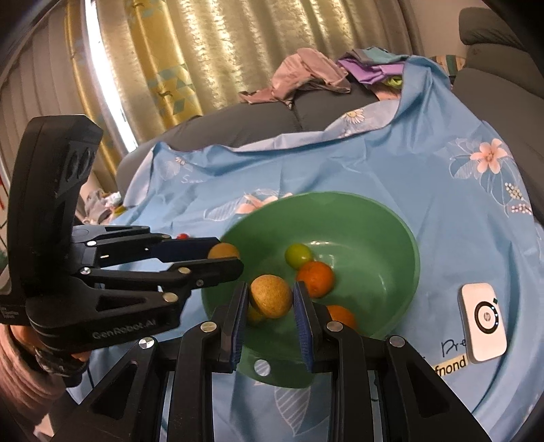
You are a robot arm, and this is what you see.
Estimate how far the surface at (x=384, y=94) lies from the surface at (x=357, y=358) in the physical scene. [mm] About 712 millimeters
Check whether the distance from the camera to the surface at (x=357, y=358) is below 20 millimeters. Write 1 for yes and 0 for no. 0
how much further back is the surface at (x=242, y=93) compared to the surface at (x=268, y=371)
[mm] About 514 millimeters
